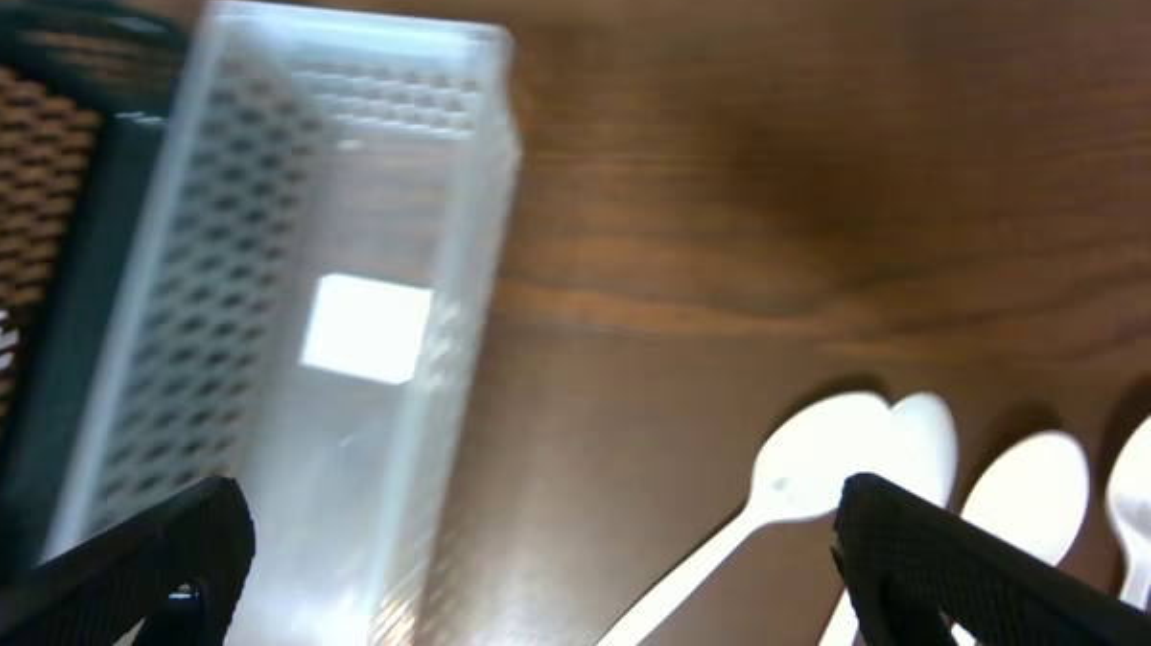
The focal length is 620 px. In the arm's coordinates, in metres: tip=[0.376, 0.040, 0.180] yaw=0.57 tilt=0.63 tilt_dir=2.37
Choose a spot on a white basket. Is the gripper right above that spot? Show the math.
White basket: at (282, 380)
Spot straight below the gripper: (603, 451)
Gap right in the image ≈ -0.158 m
Gap up in the image ≈ 0.032 m
Image right, in the arm's axes = (cos(yaw), sin(yaw)) = (cos(0.57), sin(0.57)) = (0.842, 0.540)
Image up, in the arm's axes = (-sin(yaw), cos(yaw)) = (-0.540, 0.842)
Move = gap right * image right + gap up * image up = -0.158 * (0.842, 0.540) + 0.032 * (-0.540, 0.842) = (-0.150, -0.058) m
Goal = tip + move = (0.376, 0.040) + (-0.150, -0.058) = (0.226, -0.018) m
Length of the move = sqrt((-0.150)^2 + (-0.058)^2) = 0.161 m
Lined up (within 0.02 m)? 0.161 >= 0.02, so no
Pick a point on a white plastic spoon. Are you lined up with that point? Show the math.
White plastic spoon: at (1025, 505)
Spot straight below the gripper: (603, 451)
Gap right in the image ≈ 0.167 m
Gap up in the image ≈ -0.019 m
Image right, in the arm's axes = (cos(yaw), sin(yaw)) = (cos(0.57), sin(0.57)) = (0.842, 0.540)
Image up, in the arm's axes = (-sin(yaw), cos(yaw)) = (-0.540, 0.842)
Move = gap right * image right + gap up * image up = 0.167 * (0.842, 0.540) + (-0.019) * (-0.540, 0.842) = (0.151, 0.074) m
Goal = tip + move = (0.376, 0.040) + (0.151, 0.074) = (0.527, 0.114) m
Length of the move = sqrt(0.151^2 + 0.074^2) = 0.168 m
Lined up (within 0.02 m)? 0.168 >= 0.02, so no
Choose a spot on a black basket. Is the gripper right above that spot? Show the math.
Black basket: at (52, 100)
Spot straight below the gripper: (603, 451)
Gap right in the image ≈ -0.264 m
Gap up in the image ≈ 0.167 m
Image right, in the arm's axes = (cos(yaw), sin(yaw)) = (cos(0.57), sin(0.57)) = (0.842, 0.540)
Image up, in the arm's axes = (-sin(yaw), cos(yaw)) = (-0.540, 0.842)
Move = gap right * image right + gap up * image up = -0.264 * (0.842, 0.540) + 0.167 * (-0.540, 0.842) = (-0.312, -0.002) m
Goal = tip + move = (0.376, 0.040) + (-0.312, -0.002) = (0.064, 0.038) m
Length of the move = sqrt((-0.312)^2 + (-0.002)^2) = 0.312 m
Lined up (within 0.02 m)? 0.312 >= 0.02, so no
